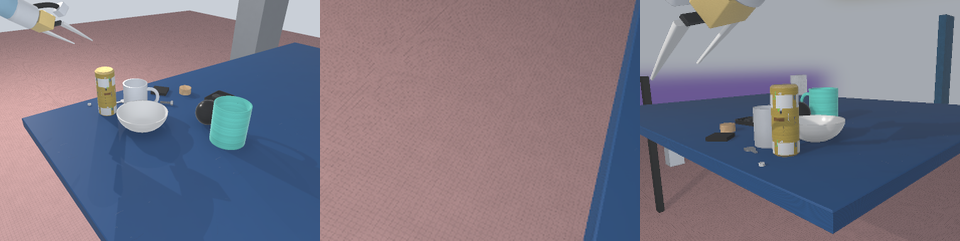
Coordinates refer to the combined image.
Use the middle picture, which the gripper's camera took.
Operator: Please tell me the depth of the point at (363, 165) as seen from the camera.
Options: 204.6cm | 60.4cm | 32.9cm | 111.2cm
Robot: 111.2cm
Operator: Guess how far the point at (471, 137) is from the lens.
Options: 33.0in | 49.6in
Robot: 49.6in
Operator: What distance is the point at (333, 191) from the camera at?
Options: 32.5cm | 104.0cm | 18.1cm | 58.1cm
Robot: 104.0cm
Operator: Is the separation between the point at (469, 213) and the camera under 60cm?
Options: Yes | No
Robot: No
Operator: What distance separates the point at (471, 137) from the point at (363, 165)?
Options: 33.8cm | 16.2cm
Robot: 33.8cm
